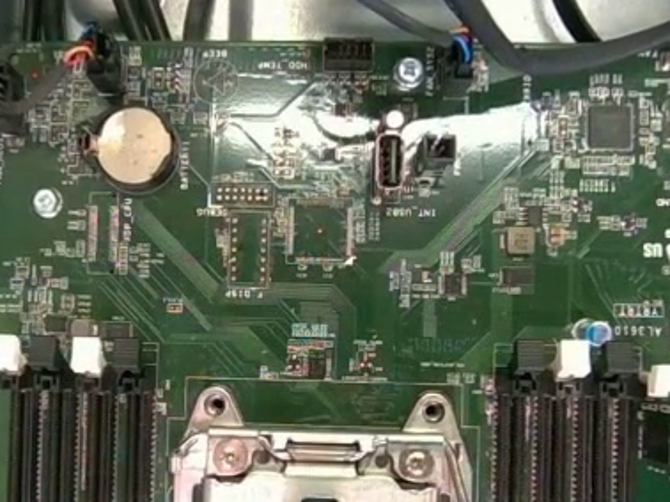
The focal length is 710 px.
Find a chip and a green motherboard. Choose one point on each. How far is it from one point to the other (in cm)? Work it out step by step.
Chip: at (610, 119), depth: about 18.0 cm
Green motherboard: at (327, 233), depth: about 18.3 cm
Offset in the image plane: about 7.9 cm
Depth offset = 18.3 - 18.0 = 0.3 cm
Total distance = sqrt(offset in the image plane^2 + depth offset^2) = sqrt(7.9^2 + 0.3^2) = 7.9 cm
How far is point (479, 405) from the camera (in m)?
0.179
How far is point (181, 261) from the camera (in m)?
0.185
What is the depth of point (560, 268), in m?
0.180
